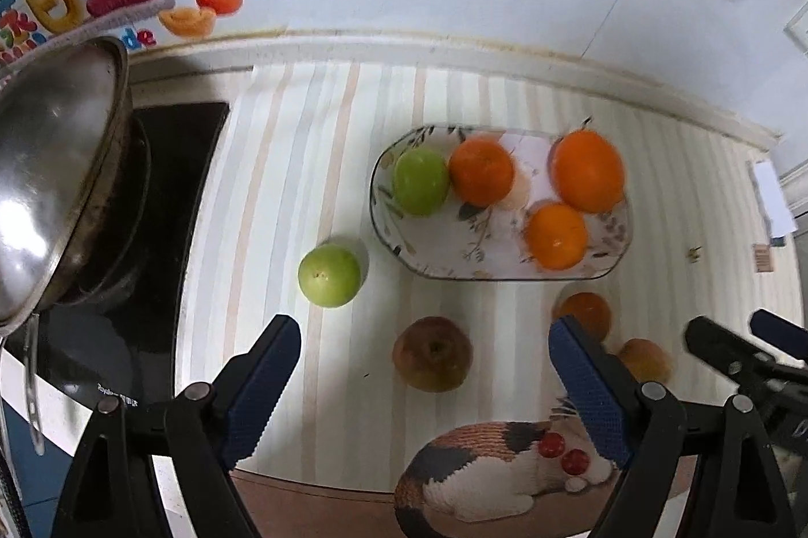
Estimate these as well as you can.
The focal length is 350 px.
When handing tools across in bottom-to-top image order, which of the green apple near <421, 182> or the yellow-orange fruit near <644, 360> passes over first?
The yellow-orange fruit.
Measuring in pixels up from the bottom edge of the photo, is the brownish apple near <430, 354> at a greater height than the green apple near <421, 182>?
No.
